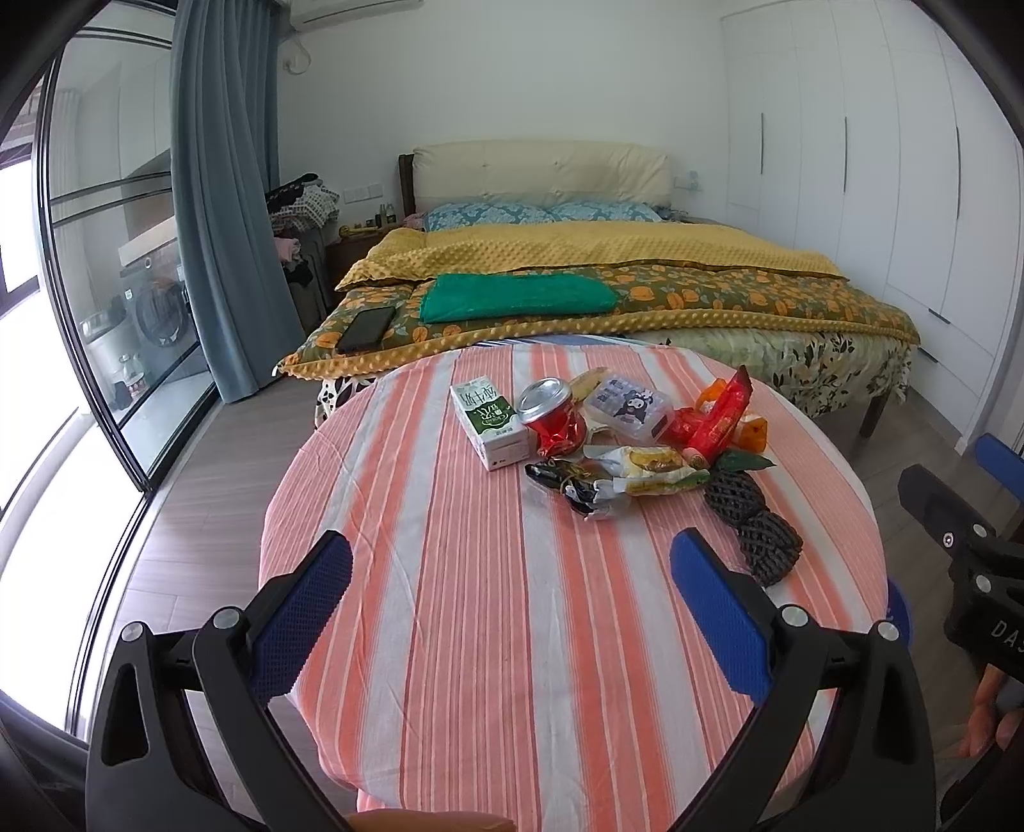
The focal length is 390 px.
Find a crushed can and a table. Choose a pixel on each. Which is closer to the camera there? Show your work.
Crushed can: at (554, 416), depth ≈ 35.8 cm
Table: at (512, 608), depth ≈ 26.8 cm
Depths: 26.8 < 35.8
Answer: table
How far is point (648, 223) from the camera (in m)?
1.710
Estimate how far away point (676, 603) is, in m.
0.259
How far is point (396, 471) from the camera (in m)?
0.394
